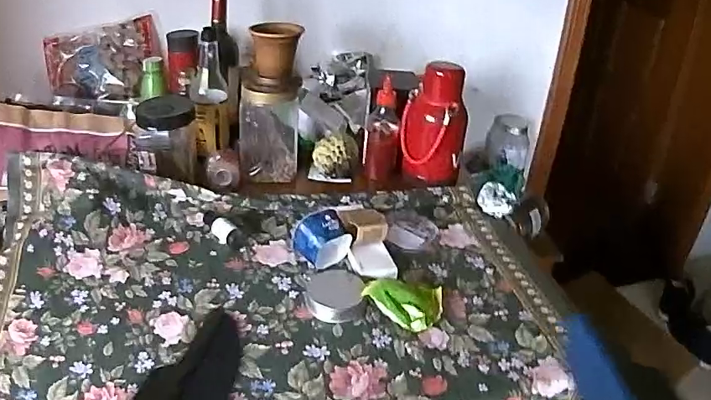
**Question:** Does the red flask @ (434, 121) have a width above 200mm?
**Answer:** no

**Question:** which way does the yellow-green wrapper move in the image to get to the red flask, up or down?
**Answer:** up

